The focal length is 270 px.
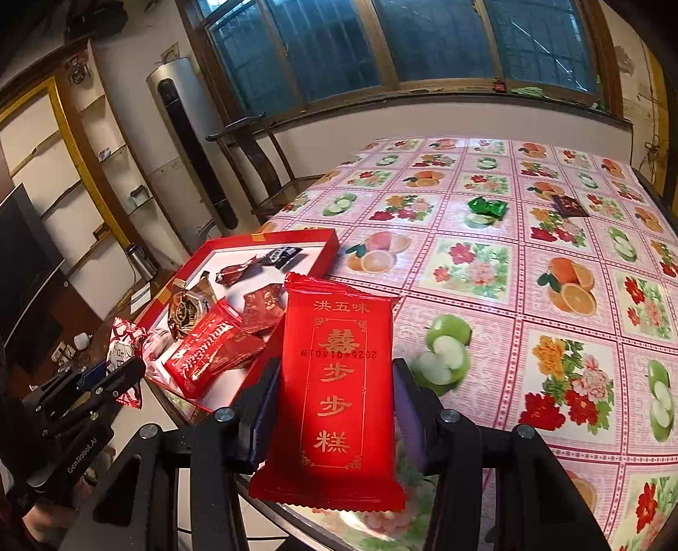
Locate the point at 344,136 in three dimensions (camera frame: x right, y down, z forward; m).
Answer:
(0.036, -0.862, 1.495)

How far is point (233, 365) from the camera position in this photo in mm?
202

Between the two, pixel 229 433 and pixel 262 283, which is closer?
pixel 229 433

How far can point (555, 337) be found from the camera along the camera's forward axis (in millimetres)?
177

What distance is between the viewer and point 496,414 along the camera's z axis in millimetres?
149

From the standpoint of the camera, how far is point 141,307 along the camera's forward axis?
4.372 ft

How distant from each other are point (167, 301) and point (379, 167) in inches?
20.73

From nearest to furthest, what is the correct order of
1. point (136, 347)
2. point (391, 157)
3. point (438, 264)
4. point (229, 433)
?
point (229, 433), point (136, 347), point (438, 264), point (391, 157)

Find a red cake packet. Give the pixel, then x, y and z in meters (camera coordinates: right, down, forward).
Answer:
(338, 385), at (0.000, 0.045, 0.104)

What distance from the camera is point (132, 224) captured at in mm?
1497

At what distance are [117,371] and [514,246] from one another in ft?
1.381

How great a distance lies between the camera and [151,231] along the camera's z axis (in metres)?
1.685

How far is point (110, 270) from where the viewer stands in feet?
4.730

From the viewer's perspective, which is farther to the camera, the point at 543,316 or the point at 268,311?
the point at 268,311

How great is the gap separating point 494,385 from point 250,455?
0.609 feet

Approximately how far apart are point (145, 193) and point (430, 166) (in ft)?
6.366

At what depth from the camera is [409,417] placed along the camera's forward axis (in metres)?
0.080

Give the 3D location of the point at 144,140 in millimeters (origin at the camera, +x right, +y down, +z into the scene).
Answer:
(-1491, -1089, 1459)
